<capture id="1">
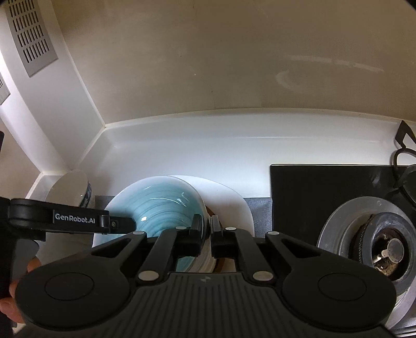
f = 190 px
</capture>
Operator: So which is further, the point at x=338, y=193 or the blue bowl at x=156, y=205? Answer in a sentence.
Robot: My answer is the point at x=338, y=193.
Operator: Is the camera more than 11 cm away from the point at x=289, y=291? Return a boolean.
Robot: false
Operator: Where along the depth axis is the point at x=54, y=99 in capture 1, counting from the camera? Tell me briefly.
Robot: 26.0 cm.
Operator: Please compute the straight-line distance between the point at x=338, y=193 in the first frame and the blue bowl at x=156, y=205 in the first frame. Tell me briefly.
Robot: Roughly 25.0 cm in a straight line.
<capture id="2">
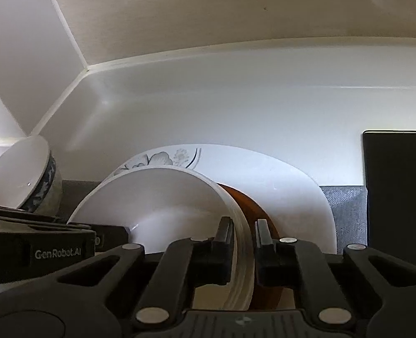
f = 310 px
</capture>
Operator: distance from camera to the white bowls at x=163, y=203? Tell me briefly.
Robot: 18.8 cm or so.
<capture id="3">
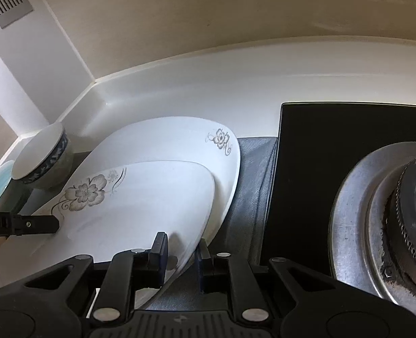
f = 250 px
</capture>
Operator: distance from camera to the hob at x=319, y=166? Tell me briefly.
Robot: Around 21.8 cm.
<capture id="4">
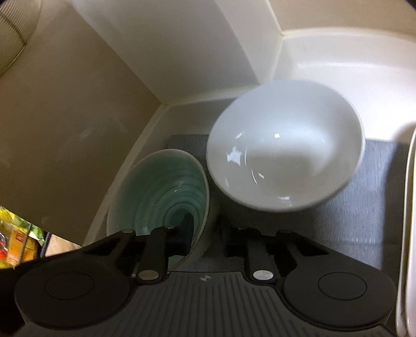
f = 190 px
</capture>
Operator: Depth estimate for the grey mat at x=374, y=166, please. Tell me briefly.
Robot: 12.2 cm or so.
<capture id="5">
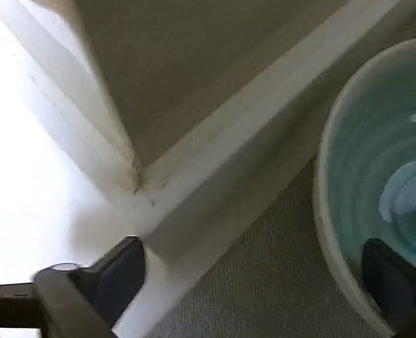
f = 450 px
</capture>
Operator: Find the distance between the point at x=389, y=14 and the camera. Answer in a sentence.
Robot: The depth is 16.8 cm.
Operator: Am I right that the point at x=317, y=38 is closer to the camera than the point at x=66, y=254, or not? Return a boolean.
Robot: true
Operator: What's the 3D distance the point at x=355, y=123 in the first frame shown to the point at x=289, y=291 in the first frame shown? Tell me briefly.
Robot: Around 37.6 cm, point to point.
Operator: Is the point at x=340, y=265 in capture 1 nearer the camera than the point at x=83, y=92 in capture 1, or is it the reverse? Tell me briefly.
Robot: The point at x=340, y=265 in capture 1.
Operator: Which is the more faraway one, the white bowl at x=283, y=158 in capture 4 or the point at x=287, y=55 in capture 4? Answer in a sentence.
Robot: It's the point at x=287, y=55 in capture 4.
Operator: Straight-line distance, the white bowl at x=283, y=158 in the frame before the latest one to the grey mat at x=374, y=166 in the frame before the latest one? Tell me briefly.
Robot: Around 8.7 cm, point to point.
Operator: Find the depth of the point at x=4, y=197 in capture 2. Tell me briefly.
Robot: Maybe 27.5 cm.
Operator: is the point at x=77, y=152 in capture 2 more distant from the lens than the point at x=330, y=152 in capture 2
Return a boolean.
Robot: true
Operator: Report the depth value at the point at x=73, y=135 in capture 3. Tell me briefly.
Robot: Depth: 41.6 cm.
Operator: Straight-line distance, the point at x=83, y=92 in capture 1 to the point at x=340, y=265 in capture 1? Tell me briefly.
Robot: About 47.2 cm, straight-line.
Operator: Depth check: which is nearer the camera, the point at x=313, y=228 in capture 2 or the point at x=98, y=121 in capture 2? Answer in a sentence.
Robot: The point at x=313, y=228 in capture 2 is closer.
